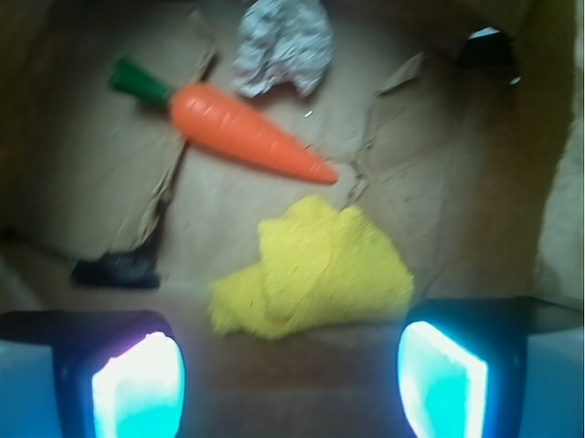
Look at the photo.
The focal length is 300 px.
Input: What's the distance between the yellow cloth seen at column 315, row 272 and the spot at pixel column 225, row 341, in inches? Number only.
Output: 2.9
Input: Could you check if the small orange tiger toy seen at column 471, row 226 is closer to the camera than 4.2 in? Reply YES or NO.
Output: Not found
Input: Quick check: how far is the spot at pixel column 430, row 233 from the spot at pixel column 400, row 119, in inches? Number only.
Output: 2.8
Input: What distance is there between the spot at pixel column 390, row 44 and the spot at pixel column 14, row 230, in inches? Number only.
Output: 10.0
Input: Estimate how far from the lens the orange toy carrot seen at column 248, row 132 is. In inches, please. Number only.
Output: 6.4
